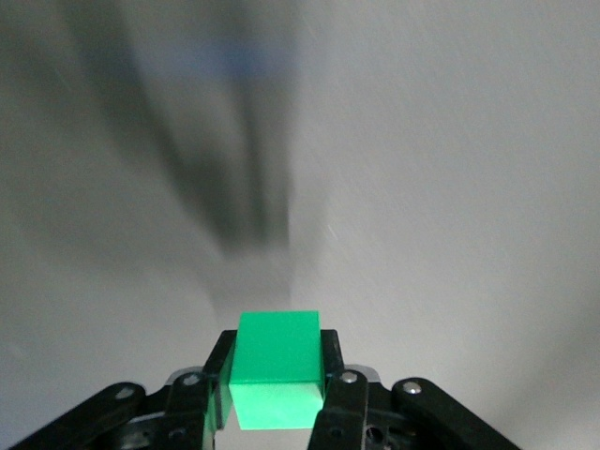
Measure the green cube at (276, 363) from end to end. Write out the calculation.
Physical size ≈ 4.6 cm
Edges: (276, 311), (276, 429)
Size in the image = 429 - 311 = 118 px
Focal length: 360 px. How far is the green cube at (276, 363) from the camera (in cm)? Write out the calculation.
Distance = focal length · physical size / size in the image = 360 · 4.6 / 118 = 14.0 cm
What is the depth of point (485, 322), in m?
0.251
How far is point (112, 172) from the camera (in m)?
0.152
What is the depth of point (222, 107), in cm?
14.0
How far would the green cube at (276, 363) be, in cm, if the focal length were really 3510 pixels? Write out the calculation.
Distance = focal length · physical size / size in the image = 3510 · 4.6 / 118 = 136.8 cm
